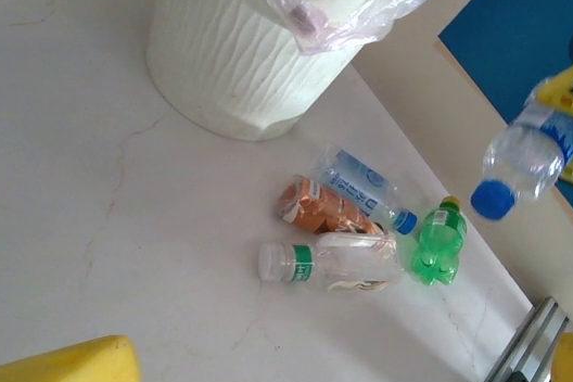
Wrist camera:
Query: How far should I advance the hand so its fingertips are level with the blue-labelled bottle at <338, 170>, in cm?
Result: Only counting the approach direction, the blue-labelled bottle at <338, 170> is forward of the fingertip plane by 43.0 cm.
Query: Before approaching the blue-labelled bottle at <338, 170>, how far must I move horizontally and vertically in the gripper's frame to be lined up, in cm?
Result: To line the gripper up with the blue-labelled bottle at <338, 170> in its own frame, it should move 0.3 cm left and 13.0 cm down.
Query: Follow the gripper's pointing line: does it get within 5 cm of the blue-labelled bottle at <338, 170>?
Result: no
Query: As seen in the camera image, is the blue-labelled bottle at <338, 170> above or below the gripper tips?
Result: In the camera image, the blue-labelled bottle at <338, 170> is above the gripper tips.
